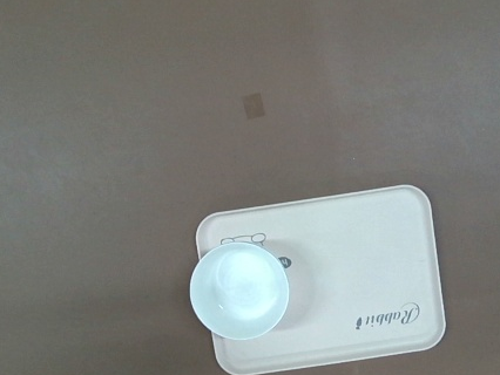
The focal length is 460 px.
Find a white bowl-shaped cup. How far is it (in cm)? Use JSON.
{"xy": [240, 281], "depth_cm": 58.4}
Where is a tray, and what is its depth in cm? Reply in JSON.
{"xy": [357, 252], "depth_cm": 59.6}
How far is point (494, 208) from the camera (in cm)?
59.1
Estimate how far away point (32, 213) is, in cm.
59.7
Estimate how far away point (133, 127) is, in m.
0.587
